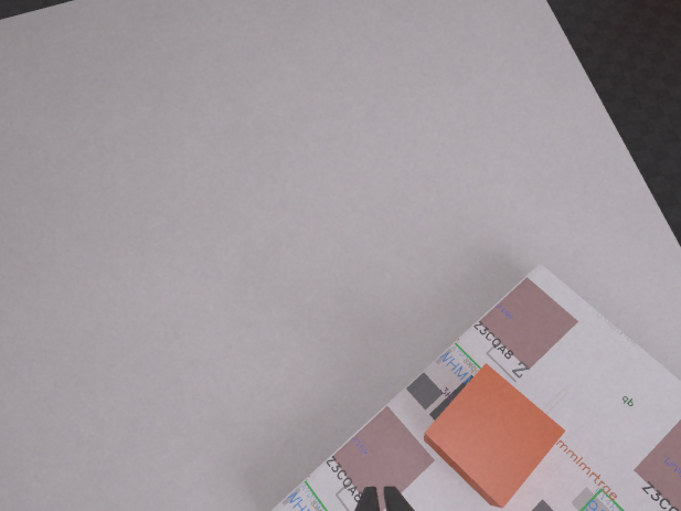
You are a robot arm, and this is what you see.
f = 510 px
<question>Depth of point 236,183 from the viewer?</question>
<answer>Somewhere near 39.6 cm.</answer>
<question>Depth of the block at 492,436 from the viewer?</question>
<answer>Somewhere near 23.4 cm.</answer>
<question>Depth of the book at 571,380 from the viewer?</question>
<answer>Somewhere near 28.1 cm.</answer>
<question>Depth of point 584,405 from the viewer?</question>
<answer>Somewhere near 27.5 cm.</answer>
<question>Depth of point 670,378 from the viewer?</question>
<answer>Somewhere near 27.4 cm.</answer>
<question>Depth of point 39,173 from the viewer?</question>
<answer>Somewhere near 42.8 cm.</answer>
